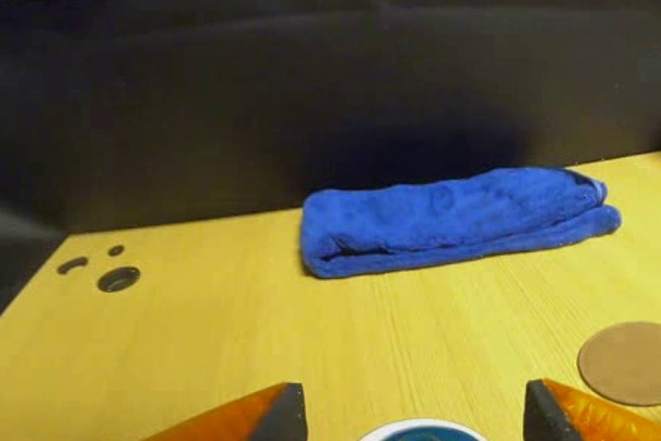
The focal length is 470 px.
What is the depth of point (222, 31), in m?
0.434
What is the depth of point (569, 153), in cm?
61.2
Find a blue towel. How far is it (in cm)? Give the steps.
Location: (409, 226)
Endpoints: (300, 237), (604, 200)
Span in pixels = sqrt((604 - 300)**2 + (237 - 200)**2) = 306 px
True span ~ 32.9 cm
Depth = focal length * true span / span in pixels = 470 * 32.9 / 306 = 50.5 cm
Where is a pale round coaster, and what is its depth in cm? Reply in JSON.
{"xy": [640, 360], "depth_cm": 28.2}
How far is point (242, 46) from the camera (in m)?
0.449
